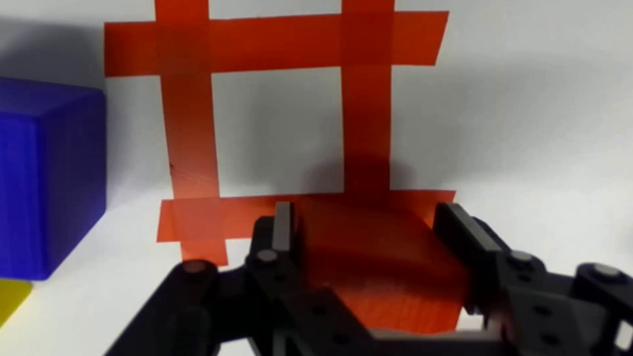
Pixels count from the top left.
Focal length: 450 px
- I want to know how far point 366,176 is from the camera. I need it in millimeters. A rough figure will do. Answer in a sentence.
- The depth is 178 mm.
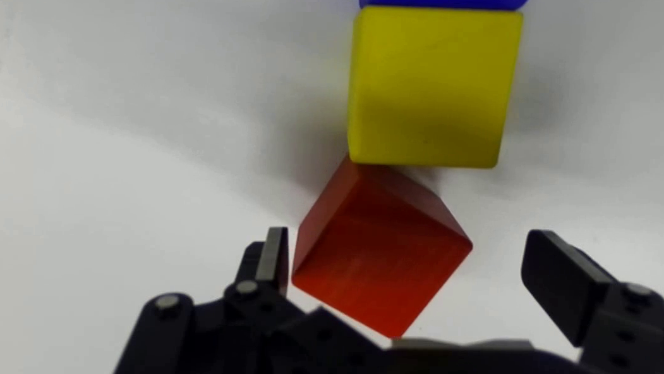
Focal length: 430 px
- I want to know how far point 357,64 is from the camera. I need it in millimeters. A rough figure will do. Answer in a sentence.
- The depth is 140 mm.
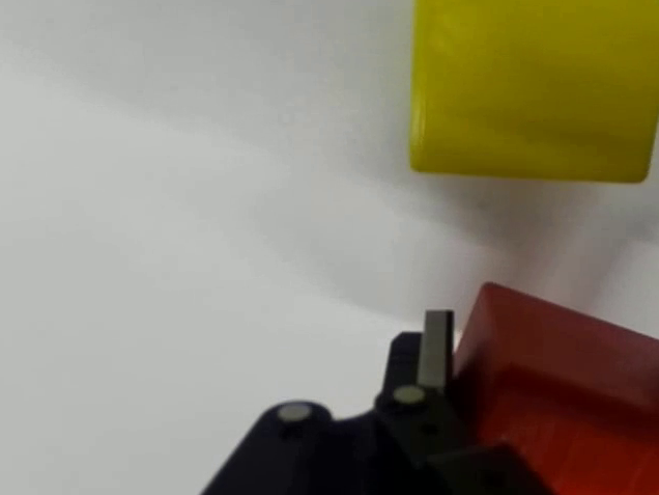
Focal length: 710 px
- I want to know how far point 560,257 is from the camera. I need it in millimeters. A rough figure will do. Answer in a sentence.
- The depth is 201 mm.
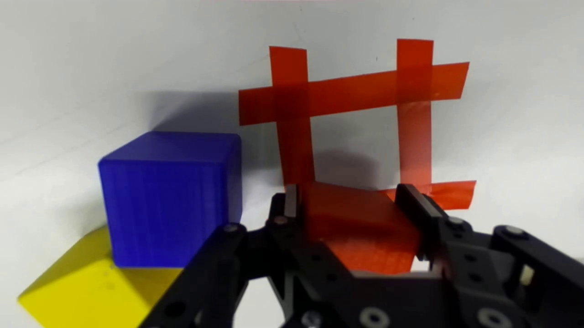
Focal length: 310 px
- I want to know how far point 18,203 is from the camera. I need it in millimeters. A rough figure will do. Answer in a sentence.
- The depth is 177 mm.
